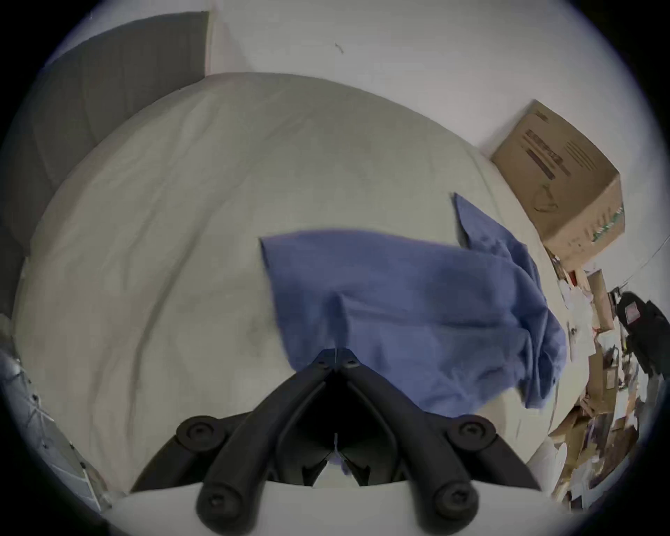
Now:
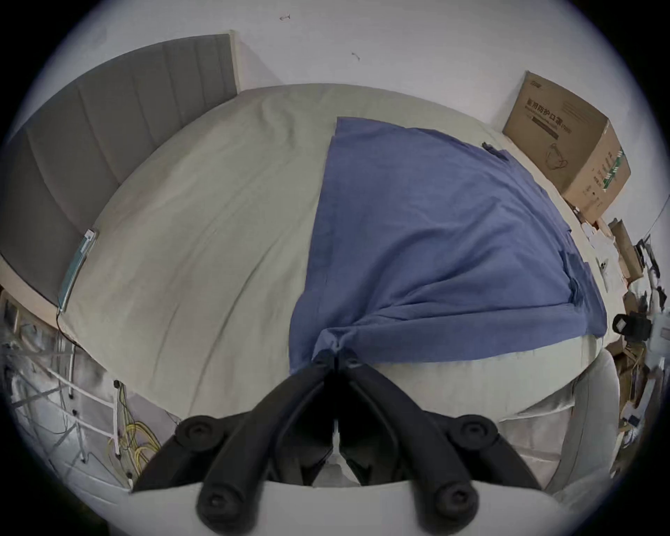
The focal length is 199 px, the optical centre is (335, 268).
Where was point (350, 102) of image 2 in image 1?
[303, 104]
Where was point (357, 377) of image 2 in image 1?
on the gripper
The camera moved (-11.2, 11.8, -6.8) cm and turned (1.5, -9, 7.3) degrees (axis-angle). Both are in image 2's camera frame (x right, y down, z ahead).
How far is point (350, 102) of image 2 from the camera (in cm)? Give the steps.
Match in image 1: (303, 104)
Lens distortion: too large to triangulate
Estimated depth ≈ 46.0 cm
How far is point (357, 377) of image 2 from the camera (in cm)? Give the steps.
Match in image 1: it moves with the camera, so can't triangulate
Estimated depth ≈ 7.6 cm
